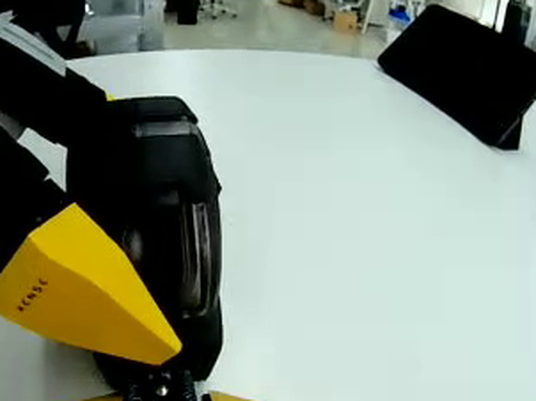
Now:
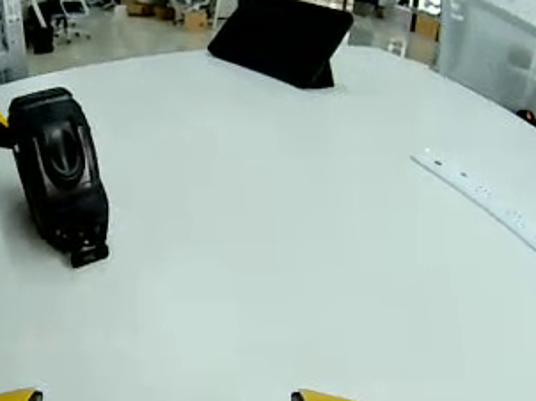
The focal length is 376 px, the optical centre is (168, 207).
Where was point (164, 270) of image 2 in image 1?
out of view
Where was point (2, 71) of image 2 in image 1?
[137, 36]
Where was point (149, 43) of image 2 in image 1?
[295, 35]
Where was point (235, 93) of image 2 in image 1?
[411, 132]
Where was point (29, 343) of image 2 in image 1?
out of view
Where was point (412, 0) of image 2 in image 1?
out of view
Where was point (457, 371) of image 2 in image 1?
out of view
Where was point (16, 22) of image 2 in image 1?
out of view
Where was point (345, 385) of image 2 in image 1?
out of view
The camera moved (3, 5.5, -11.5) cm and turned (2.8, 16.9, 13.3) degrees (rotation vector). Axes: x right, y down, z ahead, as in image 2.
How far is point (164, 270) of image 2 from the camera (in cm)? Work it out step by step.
In image 1: out of view, so can't triangulate
Depth by eye ≈ 23.3 cm
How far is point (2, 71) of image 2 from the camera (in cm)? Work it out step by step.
In image 1: (137, 36)
Lens distortion: too large to triangulate
Depth by eye ≈ 118.3 cm
